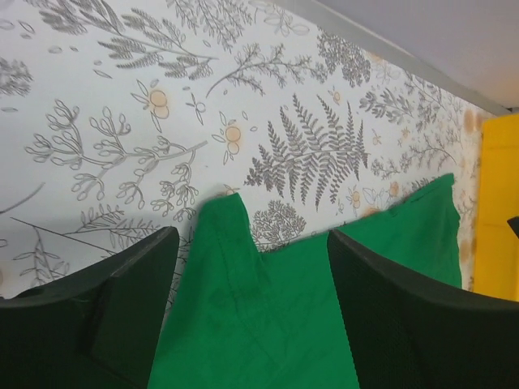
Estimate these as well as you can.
how far left-right is the green t-shirt at (255, 322) relative to the hand
Answer:
0.003 meters right.
